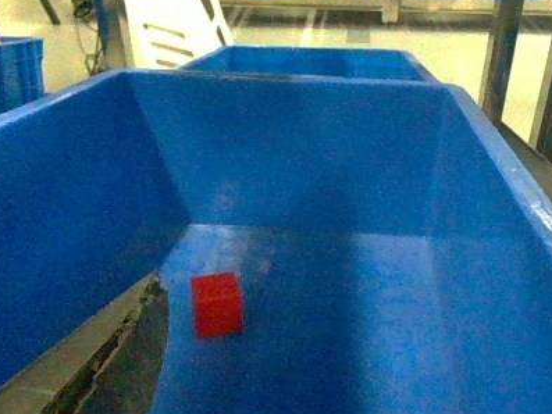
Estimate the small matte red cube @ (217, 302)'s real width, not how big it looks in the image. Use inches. From the image, the width of the small matte red cube @ (217, 302) is estimated at 1.4 inches.
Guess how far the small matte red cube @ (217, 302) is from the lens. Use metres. The range from the camera to the small matte red cube @ (217, 302) is 0.425 metres.
